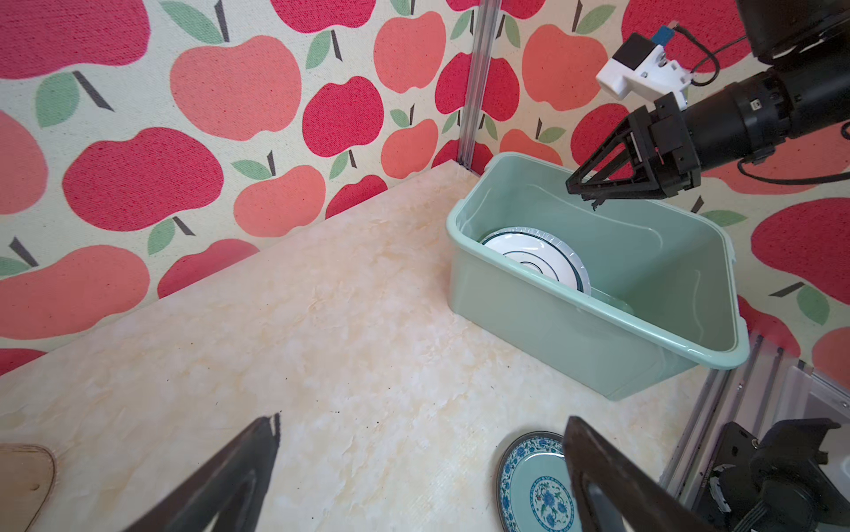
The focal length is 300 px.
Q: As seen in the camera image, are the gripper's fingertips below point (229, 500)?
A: No.
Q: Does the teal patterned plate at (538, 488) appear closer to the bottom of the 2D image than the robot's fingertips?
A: Yes.
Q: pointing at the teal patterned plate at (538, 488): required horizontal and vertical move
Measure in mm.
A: 153 mm to the right, then 328 mm down.
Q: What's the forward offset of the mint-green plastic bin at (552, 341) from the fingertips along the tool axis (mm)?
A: 276 mm.
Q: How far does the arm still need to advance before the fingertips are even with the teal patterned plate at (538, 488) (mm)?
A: 155 mm.
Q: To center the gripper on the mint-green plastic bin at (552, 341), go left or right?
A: Right.
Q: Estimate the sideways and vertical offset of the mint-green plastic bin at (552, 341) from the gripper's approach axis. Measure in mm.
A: 194 mm to the right, then 206 mm down.
